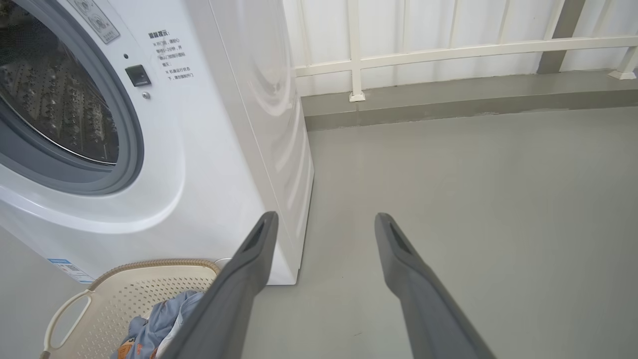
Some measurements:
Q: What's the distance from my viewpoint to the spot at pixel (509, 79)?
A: 106.4 cm
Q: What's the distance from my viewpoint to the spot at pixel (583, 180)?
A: 61.6 cm
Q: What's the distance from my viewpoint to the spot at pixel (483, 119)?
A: 95.1 cm
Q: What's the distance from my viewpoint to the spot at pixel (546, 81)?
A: 99.0 cm
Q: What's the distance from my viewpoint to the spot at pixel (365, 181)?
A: 76.8 cm
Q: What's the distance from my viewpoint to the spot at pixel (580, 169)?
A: 64.9 cm
